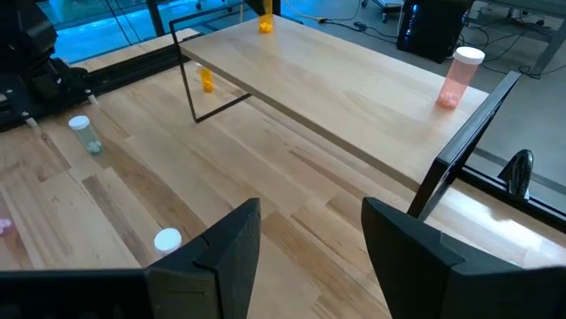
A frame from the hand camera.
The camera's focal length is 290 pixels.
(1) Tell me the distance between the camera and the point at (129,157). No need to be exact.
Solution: around 471 mm
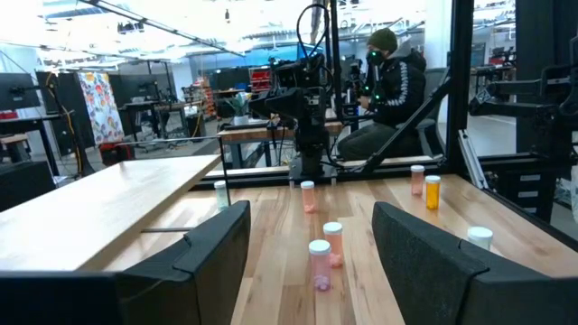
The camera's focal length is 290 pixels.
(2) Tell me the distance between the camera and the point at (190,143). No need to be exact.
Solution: around 4621 mm
